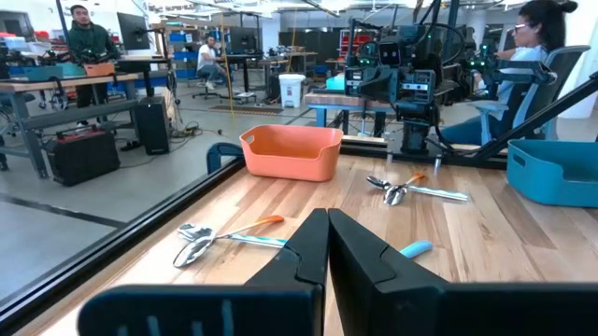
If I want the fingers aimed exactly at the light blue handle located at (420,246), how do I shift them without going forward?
Right 14.3cm, down 16.9cm.

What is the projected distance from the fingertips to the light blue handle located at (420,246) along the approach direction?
23.6cm.

